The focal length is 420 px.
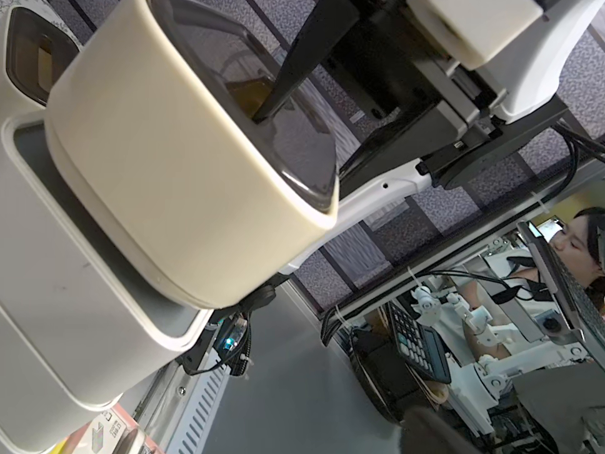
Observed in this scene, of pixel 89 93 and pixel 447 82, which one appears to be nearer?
pixel 89 93

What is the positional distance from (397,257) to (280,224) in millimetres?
768

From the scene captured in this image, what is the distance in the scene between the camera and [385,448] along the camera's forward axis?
849 millimetres

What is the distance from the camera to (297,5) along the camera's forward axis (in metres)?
0.736

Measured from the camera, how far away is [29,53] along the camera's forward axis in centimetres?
45.4

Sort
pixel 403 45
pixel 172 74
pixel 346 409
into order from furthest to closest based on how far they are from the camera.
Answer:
pixel 346 409, pixel 403 45, pixel 172 74

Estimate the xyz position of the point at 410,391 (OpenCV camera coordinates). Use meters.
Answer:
(0.186, 0.285, 0.904)

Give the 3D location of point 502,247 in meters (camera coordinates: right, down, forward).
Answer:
(0.321, 0.028, 0.838)

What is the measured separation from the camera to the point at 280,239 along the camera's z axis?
5.96 inches

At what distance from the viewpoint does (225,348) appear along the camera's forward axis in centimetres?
55.1

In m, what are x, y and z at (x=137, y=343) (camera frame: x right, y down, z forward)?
(-0.067, 0.045, 0.164)

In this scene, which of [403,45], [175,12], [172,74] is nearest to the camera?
[172,74]

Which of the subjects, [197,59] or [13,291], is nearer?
[197,59]

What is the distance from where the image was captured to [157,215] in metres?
0.141

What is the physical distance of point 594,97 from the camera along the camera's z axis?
0.763 m

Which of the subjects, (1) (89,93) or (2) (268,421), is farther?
(2) (268,421)

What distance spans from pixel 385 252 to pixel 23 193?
790 millimetres

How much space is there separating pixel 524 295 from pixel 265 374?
49.9 centimetres

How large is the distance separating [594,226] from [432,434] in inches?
27.56

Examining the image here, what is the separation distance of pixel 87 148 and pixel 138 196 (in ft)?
0.080

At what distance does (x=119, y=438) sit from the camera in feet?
1.201

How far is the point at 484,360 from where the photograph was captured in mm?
1379

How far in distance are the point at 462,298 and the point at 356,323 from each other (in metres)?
0.506
